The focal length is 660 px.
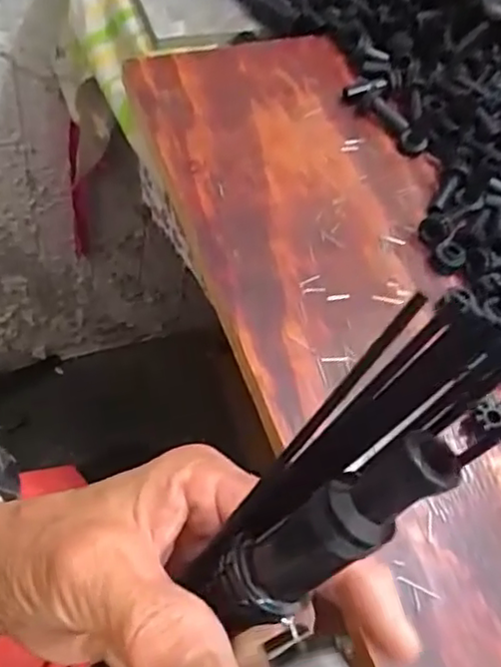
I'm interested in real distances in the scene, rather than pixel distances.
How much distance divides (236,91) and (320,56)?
8.8 centimetres

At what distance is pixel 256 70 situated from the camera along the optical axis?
508mm

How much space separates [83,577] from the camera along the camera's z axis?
0.531ft

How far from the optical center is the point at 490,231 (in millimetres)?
434

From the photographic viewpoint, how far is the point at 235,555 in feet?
0.521

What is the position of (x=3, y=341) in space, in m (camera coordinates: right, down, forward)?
(-0.439, 0.016, 1.126)

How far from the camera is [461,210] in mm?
451

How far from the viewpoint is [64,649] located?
203mm

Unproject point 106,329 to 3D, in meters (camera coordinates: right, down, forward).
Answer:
(-0.279, -0.004, 1.243)

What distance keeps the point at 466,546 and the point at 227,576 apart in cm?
20.6

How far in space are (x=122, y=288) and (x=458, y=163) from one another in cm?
74.9

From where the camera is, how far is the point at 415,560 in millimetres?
318

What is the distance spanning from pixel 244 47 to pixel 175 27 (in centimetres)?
5.9

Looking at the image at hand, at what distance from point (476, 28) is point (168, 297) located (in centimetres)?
82.5

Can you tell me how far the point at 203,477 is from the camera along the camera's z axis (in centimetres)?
19.8

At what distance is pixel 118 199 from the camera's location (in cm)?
93.7

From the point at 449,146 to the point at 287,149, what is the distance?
103mm

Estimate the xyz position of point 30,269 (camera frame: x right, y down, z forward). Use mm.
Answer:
(-341, -95, 1000)
